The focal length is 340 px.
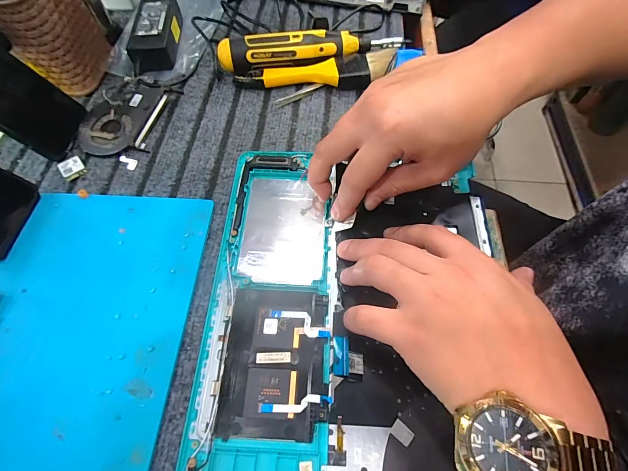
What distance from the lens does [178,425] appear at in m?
0.238

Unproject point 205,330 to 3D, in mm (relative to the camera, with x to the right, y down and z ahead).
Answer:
(-85, 74, 266)

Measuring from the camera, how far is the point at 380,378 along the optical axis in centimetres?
24.6

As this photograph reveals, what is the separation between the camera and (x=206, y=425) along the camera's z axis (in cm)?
23.1

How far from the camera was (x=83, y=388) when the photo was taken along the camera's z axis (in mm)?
247

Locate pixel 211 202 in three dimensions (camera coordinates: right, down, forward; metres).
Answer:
(-0.098, -0.031, 0.325)

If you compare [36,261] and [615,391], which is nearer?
[615,391]

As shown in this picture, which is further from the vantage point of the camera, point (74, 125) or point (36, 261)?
point (74, 125)

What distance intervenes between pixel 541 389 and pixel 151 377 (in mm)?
247

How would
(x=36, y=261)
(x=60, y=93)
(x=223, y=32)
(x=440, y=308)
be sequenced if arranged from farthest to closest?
(x=223, y=32) → (x=60, y=93) → (x=36, y=261) → (x=440, y=308)

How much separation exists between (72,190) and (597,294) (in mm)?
447

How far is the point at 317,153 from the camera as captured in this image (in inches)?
11.11

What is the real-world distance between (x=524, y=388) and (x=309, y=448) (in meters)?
0.138

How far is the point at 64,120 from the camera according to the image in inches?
14.31

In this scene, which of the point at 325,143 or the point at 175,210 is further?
the point at 175,210

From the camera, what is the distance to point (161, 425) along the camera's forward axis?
0.781ft

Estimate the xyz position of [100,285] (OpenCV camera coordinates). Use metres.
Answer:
(-0.179, 0.042, 0.286)

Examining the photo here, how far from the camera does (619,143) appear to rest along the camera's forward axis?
1.196m

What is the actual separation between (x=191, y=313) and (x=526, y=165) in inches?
53.75

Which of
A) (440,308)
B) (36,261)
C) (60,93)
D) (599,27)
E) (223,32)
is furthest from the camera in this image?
(223,32)

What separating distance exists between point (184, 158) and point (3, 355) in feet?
0.724

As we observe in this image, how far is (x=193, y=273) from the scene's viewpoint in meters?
0.292

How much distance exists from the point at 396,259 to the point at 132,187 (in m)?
0.266
